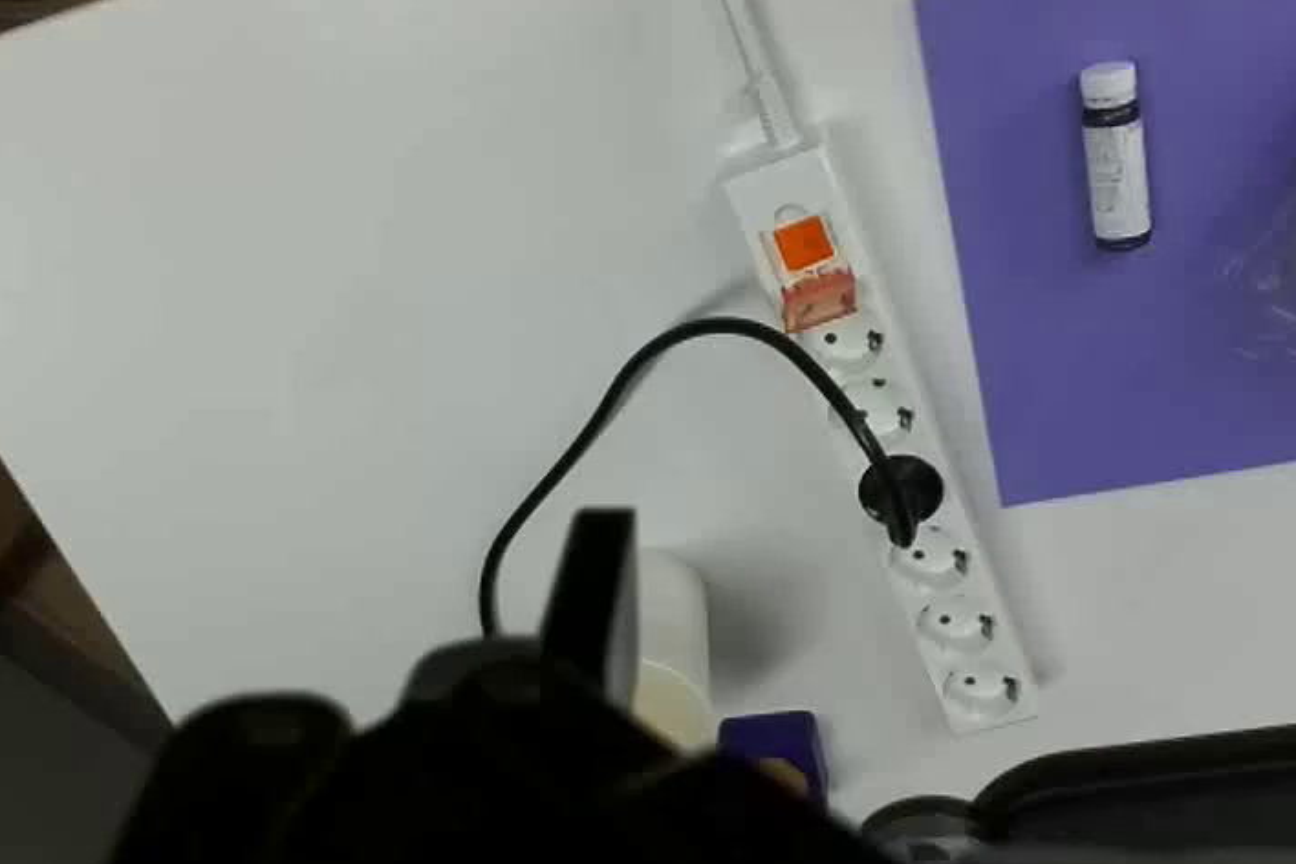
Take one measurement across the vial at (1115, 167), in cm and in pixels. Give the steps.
Real size ≈ 8.0 cm
Endpoints: (1105, 62), (1124, 250)
Size in pixels = √((1124 - 1105)² + (250 - 62)²) = 189 px
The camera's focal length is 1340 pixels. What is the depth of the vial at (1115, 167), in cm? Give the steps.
Distance from the camera = focal length × real size / size in pixels = 1340 × 8.0 / 189 = 56.7 cm
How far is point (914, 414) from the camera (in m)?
0.611
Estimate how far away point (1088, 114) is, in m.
0.563
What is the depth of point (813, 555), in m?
0.696
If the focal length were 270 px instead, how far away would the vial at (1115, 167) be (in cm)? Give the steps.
Distance from the camera = focal length × real size / size in pixels = 270 × 8.0 / 189 = 11.4 cm
